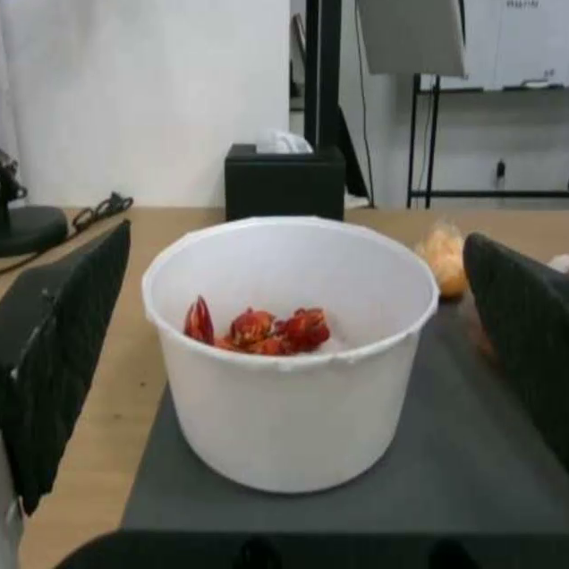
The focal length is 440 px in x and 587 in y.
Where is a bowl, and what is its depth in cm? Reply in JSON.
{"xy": [289, 363], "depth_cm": 24.7}
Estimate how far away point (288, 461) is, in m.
0.282
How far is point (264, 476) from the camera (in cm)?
29.1
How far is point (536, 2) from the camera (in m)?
2.627
